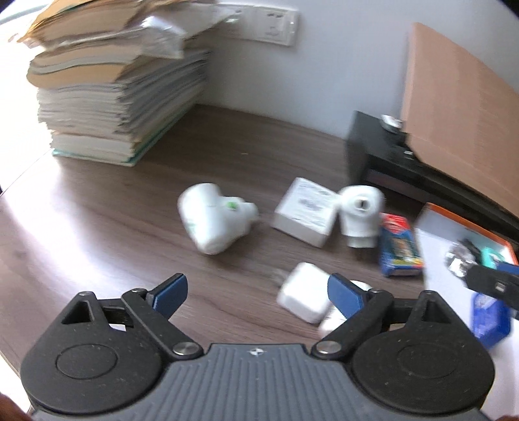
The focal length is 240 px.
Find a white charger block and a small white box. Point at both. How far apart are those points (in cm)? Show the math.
White charger block: pixel (303, 294), depth ≈ 19.2 cm
Small white box: pixel (305, 214), depth ≈ 26.1 cm
Gap across the image ≈ 7.0 cm
Depth gap = 26.1 - 19.2 = 6.9 cm
Straight-line distance = sqrt(gap across the image^2 + depth gap^2) = sqrt(7.0^2 + 6.9^2) = 9.8 cm
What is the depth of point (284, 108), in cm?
48.2
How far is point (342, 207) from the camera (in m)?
0.242
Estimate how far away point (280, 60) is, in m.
0.410
